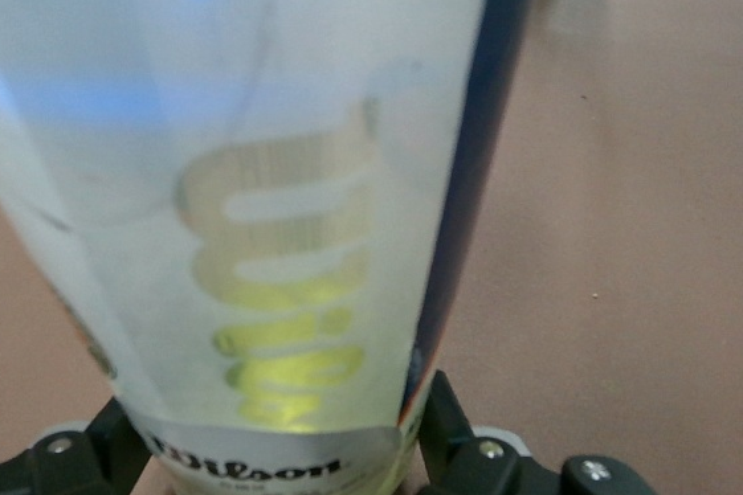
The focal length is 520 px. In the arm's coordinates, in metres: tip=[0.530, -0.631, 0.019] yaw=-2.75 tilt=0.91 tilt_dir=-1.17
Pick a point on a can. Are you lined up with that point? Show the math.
Can: pixel (281, 184)
Where the gripper would land if lowered vertically: (295, 433)
Offset right in the image ≈ 0.009 m, ignoring height (the point only appears left of the landing spot because of the viewpoint)
Offset up in the image ≈ -0.026 m, ignoring height (the point only appears above the landing spot because of the viewpoint)
Image right, in the arm's axes = (cos(yaw), sin(yaw)) = (cos(-2.75), sin(-2.75)) = (-0.924, -0.382)
Image up, in the arm's axes = (-sin(yaw), cos(yaw)) = (0.382, -0.924)
Move = offset right × image right + offset up × image up = 0.009 × (-0.924, -0.382) + (-0.026) × (0.382, -0.924) = (-0.018, 0.021) m
Goal = tip + move = (0.530, -0.631) + (-0.018, 0.021) = (0.512, -0.610) m
Distance to move = √((-0.018)² + 0.021²) = 0.028 m
Lined up (within 0.02 m)? 0.028 ≥ 0.02, so no
